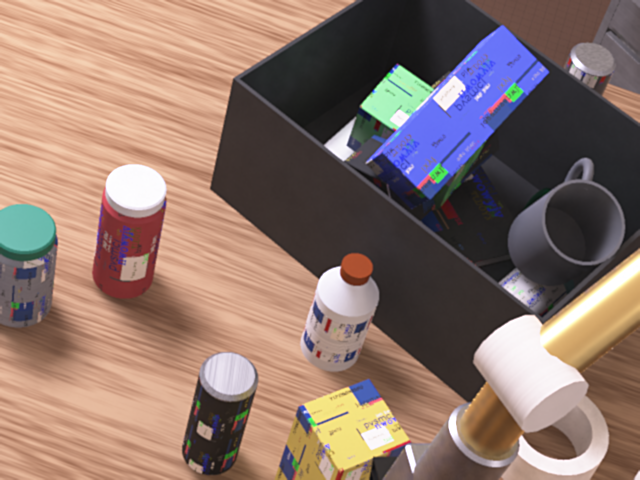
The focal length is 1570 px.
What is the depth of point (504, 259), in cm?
171.3
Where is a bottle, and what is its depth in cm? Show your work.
Pixel: (340, 314)
Edges: (312, 302), (370, 321)
Span in the image = sqrt((370 - 312)^2 + (321 - 302)^2) = 61 px
Physical span: about 6.0 cm
Distance = focal length * physical span / span in the image = 1570 * 6.0 / 61 = 154.4 cm
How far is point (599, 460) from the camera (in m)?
1.512
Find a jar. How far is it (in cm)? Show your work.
Pixel: (129, 231)
Edges: (98, 226), (160, 236)
Span in the image = sqrt((160 - 98)^2 + (236 - 226)^2) = 63 px
Physical span: about 6.1 cm
Distance = focal length * physical span / span in the image = 1570 * 6.1 / 63 = 152.0 cm
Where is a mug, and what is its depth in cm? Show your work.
Pixel: (570, 226)
Edges: (523, 274), (610, 194)
Span in the image = sqrt((610 - 523)^2 + (274 - 194)^2) = 118 px
Physical span: about 12.3 cm
Distance = focal length * physical span / span in the image = 1570 * 12.3 / 118 = 163.7 cm
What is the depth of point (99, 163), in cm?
169.6
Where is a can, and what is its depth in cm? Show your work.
Pixel: (219, 413)
Edges: (191, 406), (247, 420)
Span in the image = sqrt((247 - 191)^2 + (420 - 406)^2) = 58 px
Physical span: about 5.1 cm
Distance = focal length * physical span / span in the image = 1570 * 5.1 / 58 = 138.1 cm
